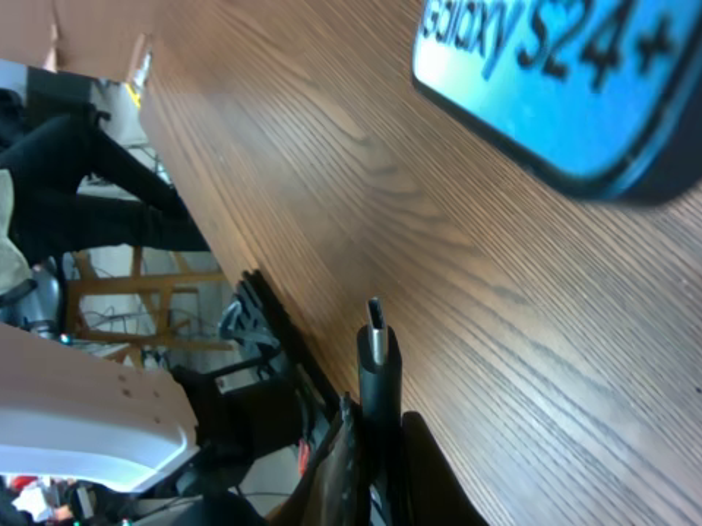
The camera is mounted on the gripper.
Q1. How far back from the lens is the spot at pixel (285, 349)? Use a full sentence.
A1. Relative to the camera, the spot at pixel (285, 349) sits at a depth of 44.9 cm.

Q2. Need depth of the spot at pixel (550, 392) from the camera. Use a full sentence.
A2. The picture puts the spot at pixel (550, 392) at a depth of 28.1 cm.

Q3. Depth check: which is nearer the camera, the spot at pixel (497, 328) or the spot at pixel (12, 117)? Use a full sentence.
A3. Of the spot at pixel (12, 117) and the spot at pixel (497, 328), the one nearer the lens is the spot at pixel (497, 328).

Q4. Check if the spot at pixel (497, 425) is closer to camera than the spot at pixel (104, 50).
A4. Yes

